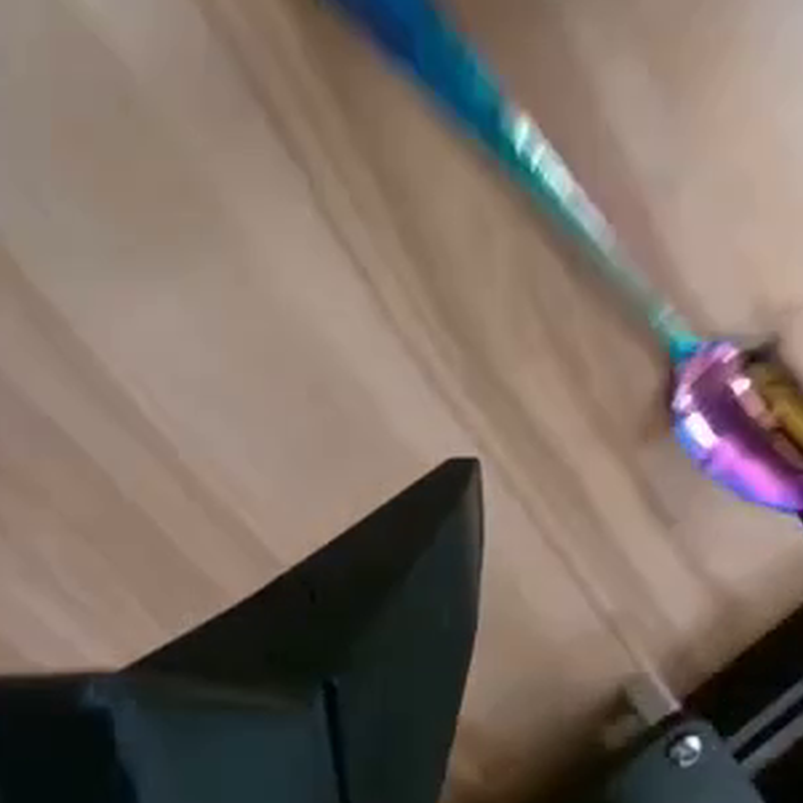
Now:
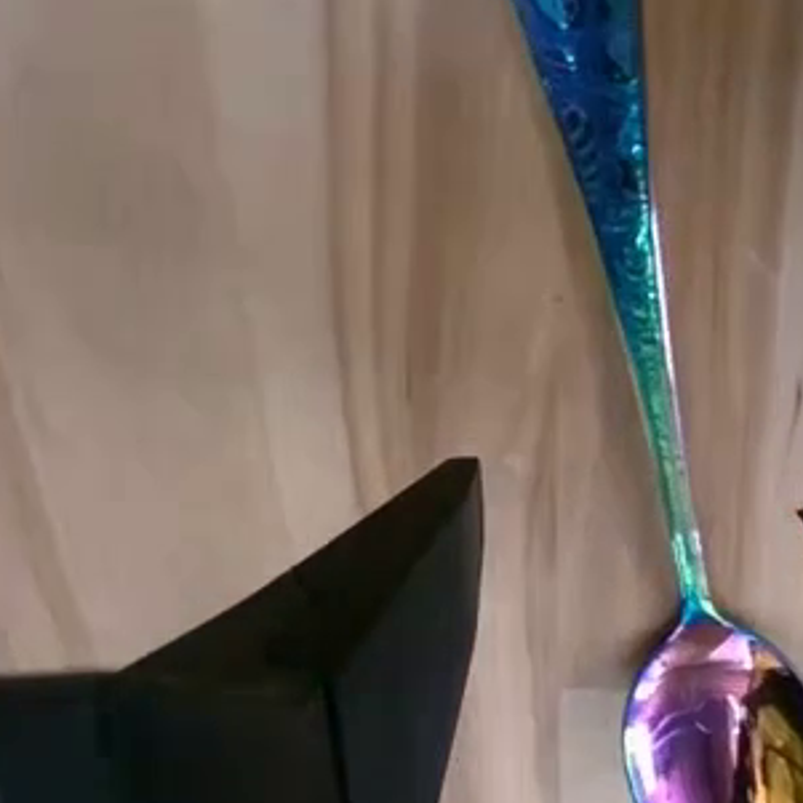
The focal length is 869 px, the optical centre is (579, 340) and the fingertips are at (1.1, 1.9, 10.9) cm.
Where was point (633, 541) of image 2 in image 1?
[628, 334]
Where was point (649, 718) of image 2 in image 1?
[696, 410]
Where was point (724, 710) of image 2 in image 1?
[736, 390]
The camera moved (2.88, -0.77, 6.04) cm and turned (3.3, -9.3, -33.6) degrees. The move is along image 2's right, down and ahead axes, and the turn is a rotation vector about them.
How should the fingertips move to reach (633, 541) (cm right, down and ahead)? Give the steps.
In image 1: (628, 334)
Lens distortion: small
With the camera's turn undone = (628, 334) rotated by (-3.3, 9.3, 33.6) degrees = (745, 452)
Parallax in x = 745 - 633 = 112 px
Pixels from centre = 745 - 579 = 166 px
Depth = (focal length * move right - pixels from centre * move ahead) / parallax = (869 * 2.88 - 166 * 6.04) / 112 = (2502.72 - 1002.64) / 112 = 1500.08 / 112 = 13.4 cm
Right of the camera = (x - centre x) * depth / focal length = (633 - 579) * 13.4 / 869 = 0.8 cm
Down from the camera = (y - centre y) * depth / focal length = (541 - 340) * 13.4 / 869 = 3.1 cm
Offset = (right, down, depth) - fingertips = (0.8, 3.1, 13.4) - (1.1, 1.9, 10.9) = (-0.3, 1.2, 2.5) cm
Between the fingers? no
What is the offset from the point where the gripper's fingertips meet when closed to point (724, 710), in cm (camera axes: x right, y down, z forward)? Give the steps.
In image 1: (736, 390)
Lens distortion: small
With the camera's turn undone = (736, 390) rotated by (-3.3, 9.3, 33.6) degrees = (809, 565)
Parallax in y = 565 - 710 = -145 px
Pixels from centre = 565 - 340 = 225 px
Depth = (focal length * move down - pixels from centre * move ahead) / parallax = (869 * (-0.77) - 225 * 6.04) / (-145) = (-669.13 - 1359) / (-145) = -2028.13 / (-145) = 14.0 cm
Right of the camera = (x - centre x) * depth / focal length = (724 - 579) * 14.0 / 869 = 2.3 cm
Down from the camera = (y - centre y) * depth / focal length = (710 - 340) * 14.0 / 869 = 6.0 cm
Offset = (right, down, depth) - fingertips = (2.3, 6.0, 14.0) - (1.1, 1.9, 10.9) = (1.2, 4.1, 3.1) cm
Between the fingers? no
